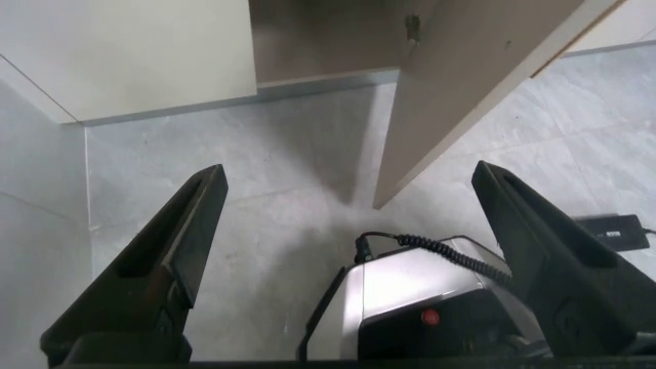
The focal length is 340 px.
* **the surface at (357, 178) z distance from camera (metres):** 0.859
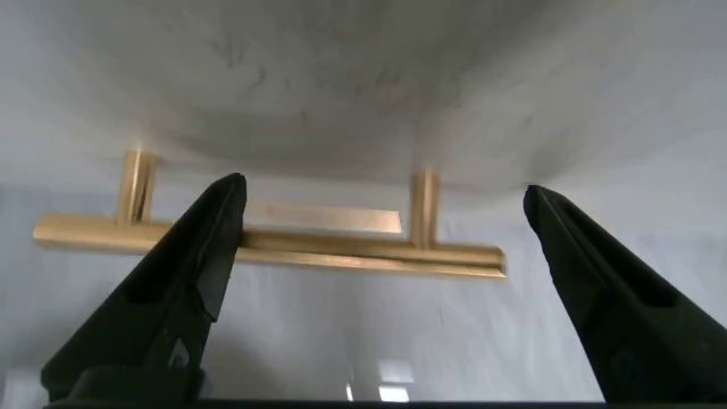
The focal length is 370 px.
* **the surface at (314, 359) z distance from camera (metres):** 0.497
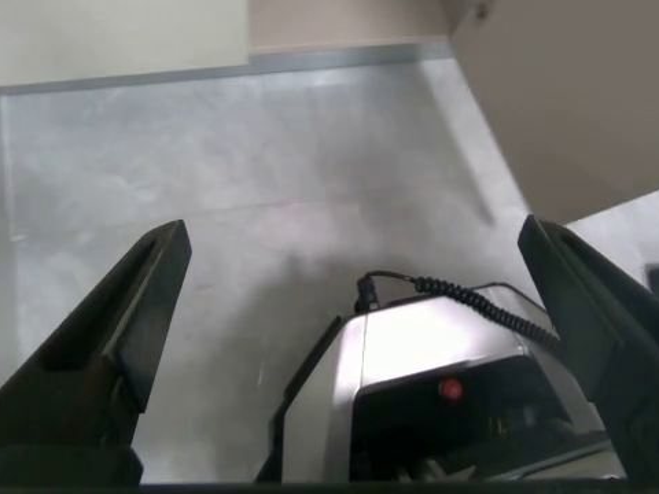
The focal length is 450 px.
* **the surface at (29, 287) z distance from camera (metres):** 0.713
